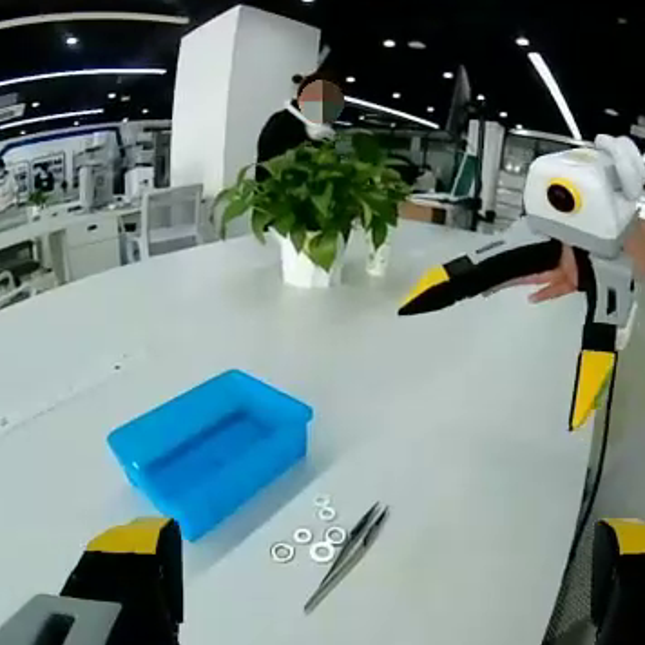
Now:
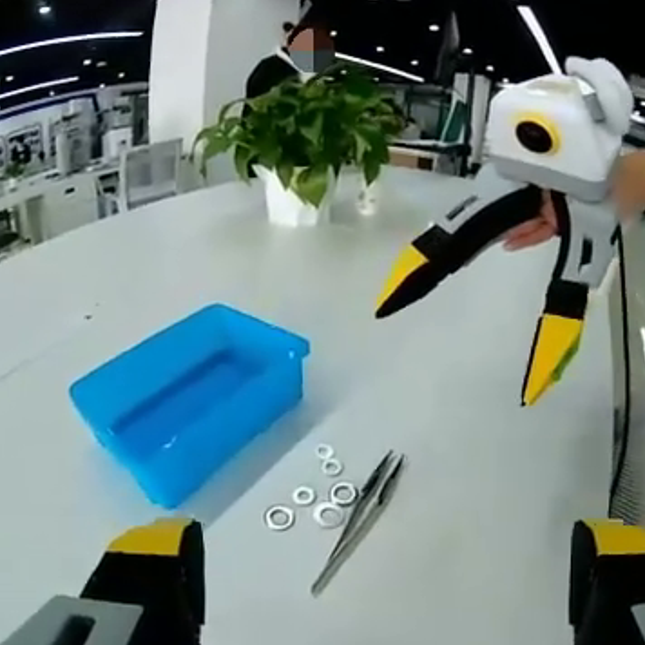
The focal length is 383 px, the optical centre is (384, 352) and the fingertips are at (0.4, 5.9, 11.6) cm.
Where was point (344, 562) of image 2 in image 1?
[333, 588]
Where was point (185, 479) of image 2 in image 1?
[205, 517]
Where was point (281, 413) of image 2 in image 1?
[287, 467]
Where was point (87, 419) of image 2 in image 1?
[122, 462]
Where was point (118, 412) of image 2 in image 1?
[149, 458]
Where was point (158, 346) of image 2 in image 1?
[184, 405]
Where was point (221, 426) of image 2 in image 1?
[238, 477]
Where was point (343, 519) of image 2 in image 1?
[333, 555]
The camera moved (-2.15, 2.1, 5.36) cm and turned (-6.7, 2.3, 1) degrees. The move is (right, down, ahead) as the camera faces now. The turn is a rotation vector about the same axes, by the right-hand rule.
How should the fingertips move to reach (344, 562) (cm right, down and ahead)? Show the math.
Match in image 1: (333, 588)
Lens distortion: too large to triangulate
Estimated depth ~ 20.1 cm
Right of the camera ~ -2.4 cm
Down from the camera ~ 12.4 cm
From the fingertips = (right, down, depth) - fingertips = (-2.4, 12.4, 20.1) - (0.4, 5.9, 11.6) = (-2.8, 6.5, 8.5) cm
Between the fingers? no
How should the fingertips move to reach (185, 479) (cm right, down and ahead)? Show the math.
Match in image 1: (205, 517)
Lens distortion: too large to triangulate
Estimated depth ~ 21.2 cm
Right of the camera ~ -12.7 cm
Down from the camera ~ 8.1 cm
From the fingertips = (right, down, depth) - fingertips = (-12.7, 8.1, 21.2) - (0.4, 5.9, 11.6) = (-13.1, 2.2, 9.6) cm
Between the fingers? no
